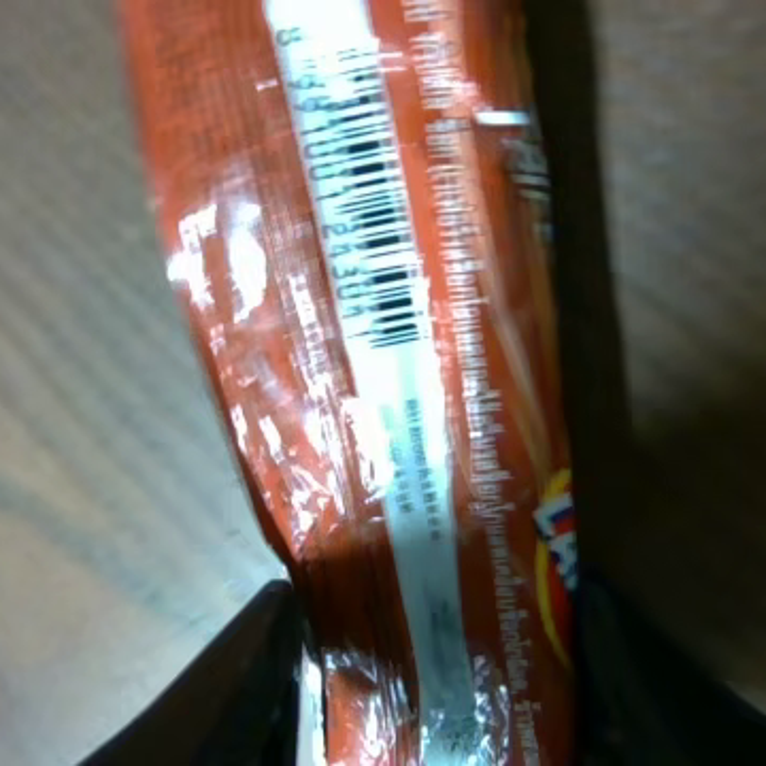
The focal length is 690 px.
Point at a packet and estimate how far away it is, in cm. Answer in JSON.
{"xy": [384, 384], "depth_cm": 7.6}
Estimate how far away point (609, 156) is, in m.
0.079
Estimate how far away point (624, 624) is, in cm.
7.7
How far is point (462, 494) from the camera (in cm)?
7.7
